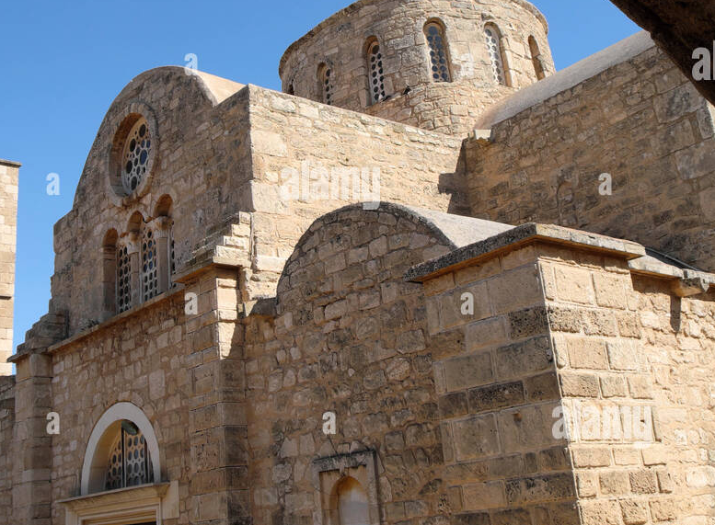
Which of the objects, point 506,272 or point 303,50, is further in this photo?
point 303,50

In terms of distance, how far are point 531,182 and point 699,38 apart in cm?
886

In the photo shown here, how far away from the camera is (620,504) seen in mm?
5415

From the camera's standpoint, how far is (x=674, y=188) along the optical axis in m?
9.12

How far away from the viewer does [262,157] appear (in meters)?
9.16

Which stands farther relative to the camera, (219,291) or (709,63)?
(219,291)

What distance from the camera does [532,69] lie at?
15487mm

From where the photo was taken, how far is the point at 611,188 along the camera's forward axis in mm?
9746

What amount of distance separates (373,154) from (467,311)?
4.75 meters

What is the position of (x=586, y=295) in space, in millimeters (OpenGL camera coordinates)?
(1567, -224, -5792)

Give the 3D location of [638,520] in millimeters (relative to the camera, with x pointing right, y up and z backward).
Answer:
(1792, -1651, -5479)

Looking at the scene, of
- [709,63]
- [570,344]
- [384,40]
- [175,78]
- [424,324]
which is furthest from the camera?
[384,40]

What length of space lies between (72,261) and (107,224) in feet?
3.58

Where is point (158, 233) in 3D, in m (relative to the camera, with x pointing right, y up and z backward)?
(-2.62, 0.38, -10.92)

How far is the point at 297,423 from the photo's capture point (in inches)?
302

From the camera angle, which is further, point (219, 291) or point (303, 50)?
point (303, 50)

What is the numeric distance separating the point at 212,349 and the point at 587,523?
4195 mm

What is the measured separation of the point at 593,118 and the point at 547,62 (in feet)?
20.2

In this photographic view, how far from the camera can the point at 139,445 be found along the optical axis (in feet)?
31.9

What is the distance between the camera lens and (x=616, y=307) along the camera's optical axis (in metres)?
6.00

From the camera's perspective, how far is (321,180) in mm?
9671

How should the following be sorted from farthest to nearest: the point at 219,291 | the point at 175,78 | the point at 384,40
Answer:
the point at 384,40 → the point at 175,78 → the point at 219,291

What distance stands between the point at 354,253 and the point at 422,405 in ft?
4.88
